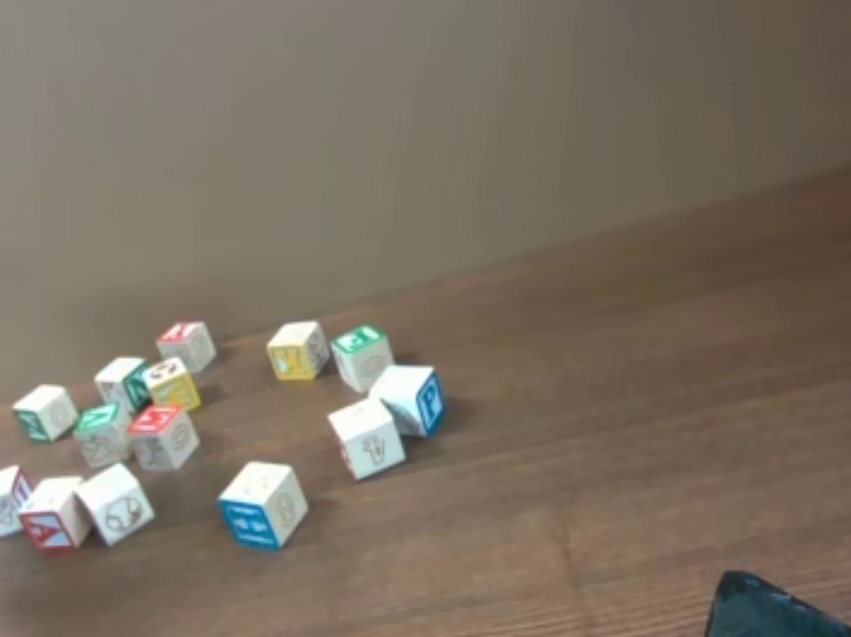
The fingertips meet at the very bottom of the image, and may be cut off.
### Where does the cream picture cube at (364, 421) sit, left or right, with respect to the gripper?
Confirmed: right.

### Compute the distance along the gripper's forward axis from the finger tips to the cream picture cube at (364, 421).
291mm along the approach axis.

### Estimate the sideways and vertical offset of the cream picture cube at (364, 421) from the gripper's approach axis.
Go 16mm to the right and 154mm down.

